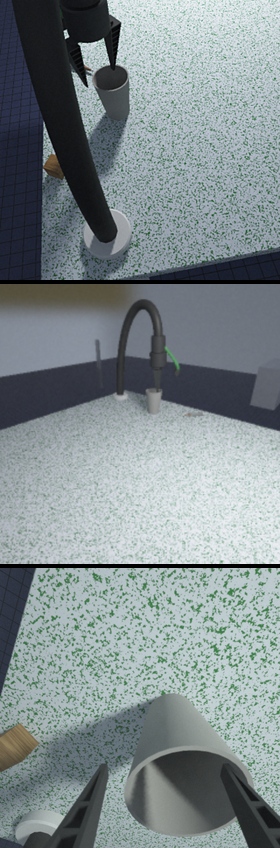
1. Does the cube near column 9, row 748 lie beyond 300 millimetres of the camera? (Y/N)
N
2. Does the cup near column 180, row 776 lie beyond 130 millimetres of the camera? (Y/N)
Y
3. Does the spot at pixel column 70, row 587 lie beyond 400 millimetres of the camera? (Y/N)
N
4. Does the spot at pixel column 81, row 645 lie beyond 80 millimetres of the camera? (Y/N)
Y
